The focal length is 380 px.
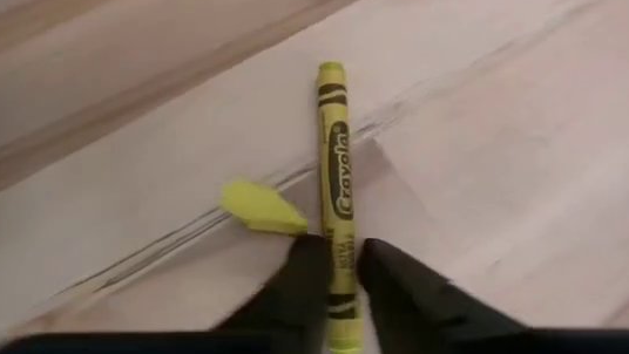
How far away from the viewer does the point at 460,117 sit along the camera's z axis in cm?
10.3

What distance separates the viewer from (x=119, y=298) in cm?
9.2

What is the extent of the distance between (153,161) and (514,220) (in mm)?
93

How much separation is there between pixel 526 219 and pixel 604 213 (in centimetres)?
2.1

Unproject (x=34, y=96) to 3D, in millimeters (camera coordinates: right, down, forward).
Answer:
(-76, -22, 103)

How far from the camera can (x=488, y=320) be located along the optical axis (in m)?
0.06

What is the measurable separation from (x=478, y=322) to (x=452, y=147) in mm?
53

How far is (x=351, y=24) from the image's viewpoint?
0.358ft

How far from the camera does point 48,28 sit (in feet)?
0.35

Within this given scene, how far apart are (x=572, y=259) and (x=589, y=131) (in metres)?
0.04

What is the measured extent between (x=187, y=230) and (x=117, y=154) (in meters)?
0.03

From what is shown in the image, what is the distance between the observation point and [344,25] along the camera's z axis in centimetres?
10.9

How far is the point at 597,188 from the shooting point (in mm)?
99

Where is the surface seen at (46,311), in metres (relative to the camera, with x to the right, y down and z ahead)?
(-0.065, 0.033, 0.091)

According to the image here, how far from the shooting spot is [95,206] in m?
0.10

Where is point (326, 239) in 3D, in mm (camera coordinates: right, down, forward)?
(3, 16, 94)

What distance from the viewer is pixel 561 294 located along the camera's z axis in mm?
90

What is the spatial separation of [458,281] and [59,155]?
107mm
